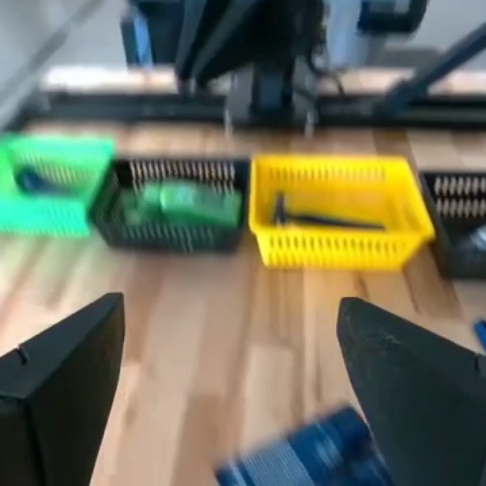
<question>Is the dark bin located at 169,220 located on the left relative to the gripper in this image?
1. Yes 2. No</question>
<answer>1.</answer>
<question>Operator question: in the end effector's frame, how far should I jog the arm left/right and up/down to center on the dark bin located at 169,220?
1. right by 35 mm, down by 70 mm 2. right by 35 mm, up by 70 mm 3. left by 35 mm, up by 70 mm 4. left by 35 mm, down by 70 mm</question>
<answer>4.</answer>
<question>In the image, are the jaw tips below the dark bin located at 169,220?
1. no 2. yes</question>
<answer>2.</answer>
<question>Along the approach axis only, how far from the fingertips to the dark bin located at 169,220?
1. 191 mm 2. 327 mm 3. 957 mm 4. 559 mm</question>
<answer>2.</answer>
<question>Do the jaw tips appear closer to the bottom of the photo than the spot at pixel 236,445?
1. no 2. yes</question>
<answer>1.</answer>
